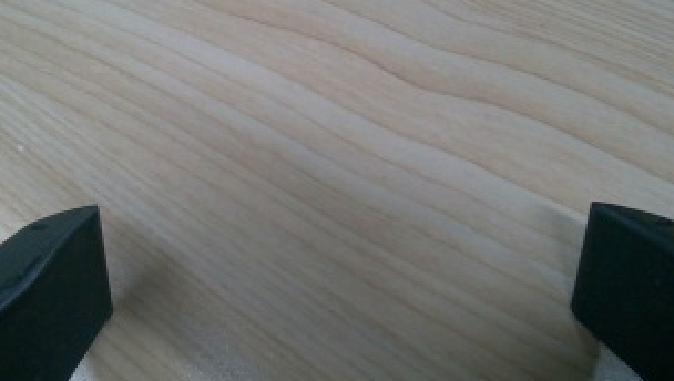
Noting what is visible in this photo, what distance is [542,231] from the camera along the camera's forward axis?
12.5 cm

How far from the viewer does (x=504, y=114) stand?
0.461ft

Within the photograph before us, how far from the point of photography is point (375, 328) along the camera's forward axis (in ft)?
0.368

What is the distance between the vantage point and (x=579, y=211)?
130 mm

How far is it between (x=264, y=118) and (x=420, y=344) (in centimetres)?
7.2

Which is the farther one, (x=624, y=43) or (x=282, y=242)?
(x=624, y=43)

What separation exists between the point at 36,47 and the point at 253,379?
0.417ft

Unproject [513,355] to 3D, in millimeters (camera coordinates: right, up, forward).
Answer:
(39, -37, 112)

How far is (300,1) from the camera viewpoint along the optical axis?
0.509 ft

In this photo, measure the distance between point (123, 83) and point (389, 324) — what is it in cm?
10.5

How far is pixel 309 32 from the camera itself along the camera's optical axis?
0.150 m

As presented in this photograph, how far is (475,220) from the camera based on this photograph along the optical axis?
125 millimetres

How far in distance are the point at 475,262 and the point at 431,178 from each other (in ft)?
0.080

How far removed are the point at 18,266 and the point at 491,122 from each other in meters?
0.119

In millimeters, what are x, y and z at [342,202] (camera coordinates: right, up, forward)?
(1, -3, 125)

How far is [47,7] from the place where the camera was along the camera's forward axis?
0.515 feet

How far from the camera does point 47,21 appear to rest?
0.154 meters

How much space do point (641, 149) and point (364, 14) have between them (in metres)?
0.088

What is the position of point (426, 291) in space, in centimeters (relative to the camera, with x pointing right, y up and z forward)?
(2.1, -2.4, 11.7)
